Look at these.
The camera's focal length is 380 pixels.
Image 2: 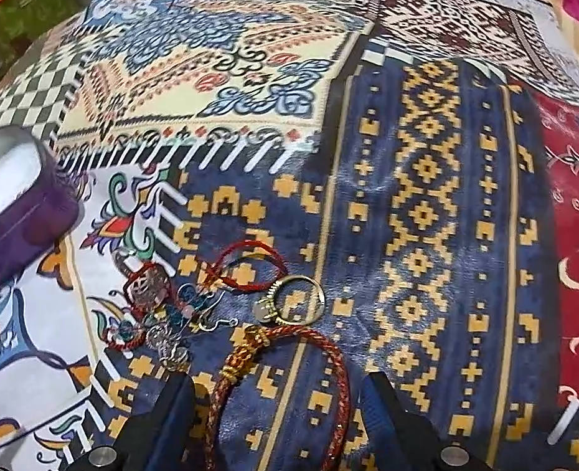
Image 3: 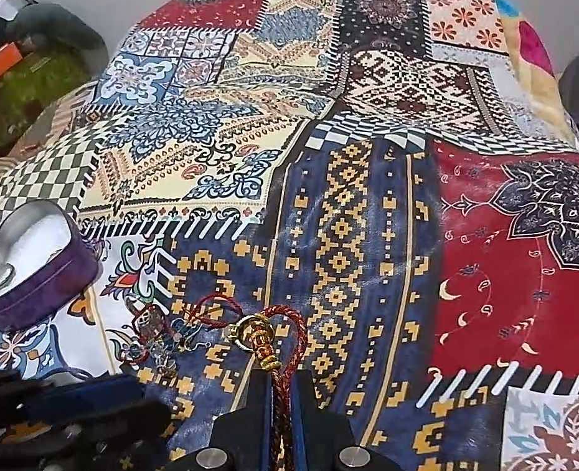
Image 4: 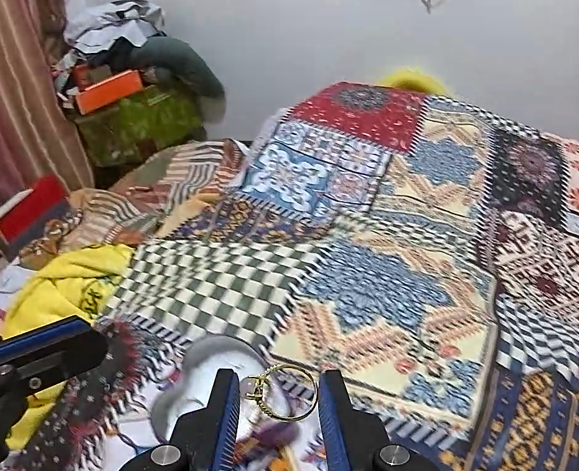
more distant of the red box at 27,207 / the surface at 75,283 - The red box at 27,207
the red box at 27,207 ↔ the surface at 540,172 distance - 136.9 cm
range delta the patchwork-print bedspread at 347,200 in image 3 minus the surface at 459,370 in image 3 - 8.2 cm
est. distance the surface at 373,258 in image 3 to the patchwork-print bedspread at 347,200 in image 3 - 3.4 cm
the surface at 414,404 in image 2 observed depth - 10.5 cm
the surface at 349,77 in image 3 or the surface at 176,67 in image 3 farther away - The surface at 176,67 in image 3
